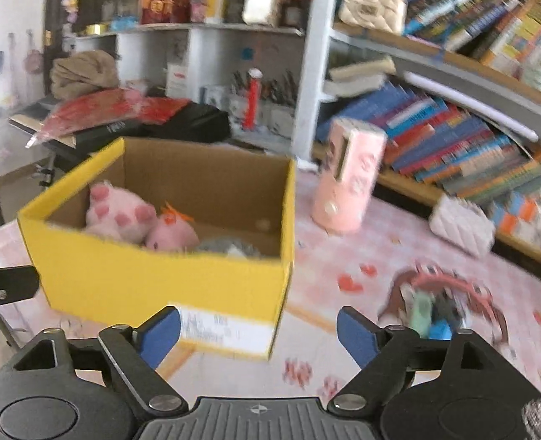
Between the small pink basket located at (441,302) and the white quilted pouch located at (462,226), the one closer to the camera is the small pink basket.
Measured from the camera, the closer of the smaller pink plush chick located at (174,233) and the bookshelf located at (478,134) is the smaller pink plush chick.
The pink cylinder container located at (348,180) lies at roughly 44 cm from the camera.
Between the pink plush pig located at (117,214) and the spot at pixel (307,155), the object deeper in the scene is the spot at pixel (307,155).
